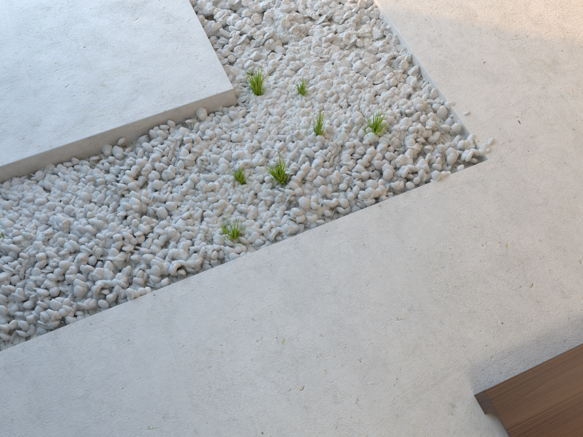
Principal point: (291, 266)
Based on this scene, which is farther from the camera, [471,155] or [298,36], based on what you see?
[298,36]

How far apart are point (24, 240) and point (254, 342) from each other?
96 cm

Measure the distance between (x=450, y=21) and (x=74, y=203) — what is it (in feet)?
6.12

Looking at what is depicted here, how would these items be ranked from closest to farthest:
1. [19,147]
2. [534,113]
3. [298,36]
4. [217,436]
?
[217,436] < [19,147] < [534,113] < [298,36]

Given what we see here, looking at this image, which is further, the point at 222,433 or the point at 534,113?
the point at 534,113

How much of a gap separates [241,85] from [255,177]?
1.61 feet

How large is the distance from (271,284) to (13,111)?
1294mm

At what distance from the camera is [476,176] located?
201 centimetres

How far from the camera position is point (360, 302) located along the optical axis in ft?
5.90

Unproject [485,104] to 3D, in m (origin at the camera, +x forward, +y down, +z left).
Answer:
(2.15, -0.69, -0.83)

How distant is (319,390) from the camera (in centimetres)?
168

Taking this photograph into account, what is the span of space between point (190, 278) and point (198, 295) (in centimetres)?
7

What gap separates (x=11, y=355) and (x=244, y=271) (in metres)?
0.84

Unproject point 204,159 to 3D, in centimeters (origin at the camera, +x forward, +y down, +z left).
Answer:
(204, -43, 35)

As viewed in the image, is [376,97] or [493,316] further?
[376,97]

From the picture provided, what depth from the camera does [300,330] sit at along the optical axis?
176 cm

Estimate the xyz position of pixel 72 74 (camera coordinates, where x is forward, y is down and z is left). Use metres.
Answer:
(2.13, -0.81, 0.93)

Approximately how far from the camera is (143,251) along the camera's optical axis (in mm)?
1885

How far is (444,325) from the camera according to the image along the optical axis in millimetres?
1766

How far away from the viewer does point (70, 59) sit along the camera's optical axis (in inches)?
85.1

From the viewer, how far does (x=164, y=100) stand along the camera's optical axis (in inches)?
81.8

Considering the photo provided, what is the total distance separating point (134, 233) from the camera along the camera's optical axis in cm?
192

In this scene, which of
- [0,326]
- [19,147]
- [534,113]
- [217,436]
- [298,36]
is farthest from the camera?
[298,36]
